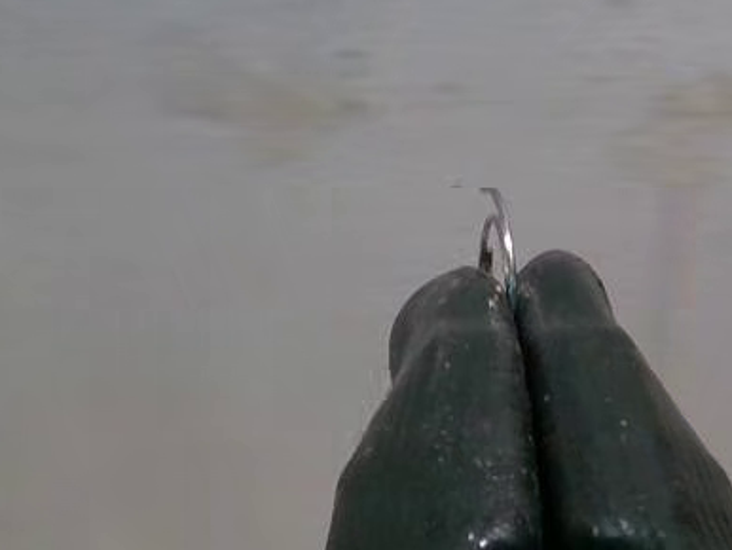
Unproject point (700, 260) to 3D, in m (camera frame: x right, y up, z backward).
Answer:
(0.186, 0.008, -0.408)

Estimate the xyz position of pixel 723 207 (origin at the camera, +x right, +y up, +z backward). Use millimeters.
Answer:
(194, 36, -397)

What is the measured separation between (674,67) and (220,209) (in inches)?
10.94

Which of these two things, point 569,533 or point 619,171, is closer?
point 569,533

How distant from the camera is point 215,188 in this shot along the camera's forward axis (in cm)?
48.1

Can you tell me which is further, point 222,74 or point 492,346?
point 222,74

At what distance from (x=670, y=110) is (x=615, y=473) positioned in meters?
0.37

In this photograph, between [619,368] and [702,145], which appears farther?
[702,145]

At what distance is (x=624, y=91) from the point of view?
392mm

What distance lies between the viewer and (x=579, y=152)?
41.1cm

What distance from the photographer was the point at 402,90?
1.394 ft

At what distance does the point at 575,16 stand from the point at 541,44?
2.2 centimetres

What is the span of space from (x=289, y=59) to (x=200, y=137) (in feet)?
0.25

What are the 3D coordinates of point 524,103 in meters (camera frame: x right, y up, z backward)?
(0.086, 0.093, -0.409)

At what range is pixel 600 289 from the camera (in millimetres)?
88

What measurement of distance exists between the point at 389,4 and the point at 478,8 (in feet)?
0.16

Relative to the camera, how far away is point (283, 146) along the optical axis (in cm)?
45.8

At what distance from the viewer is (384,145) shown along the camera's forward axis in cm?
44.1

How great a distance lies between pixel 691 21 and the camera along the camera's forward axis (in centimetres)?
36.8

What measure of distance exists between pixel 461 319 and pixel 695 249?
14.78 inches

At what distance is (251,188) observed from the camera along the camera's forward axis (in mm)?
475
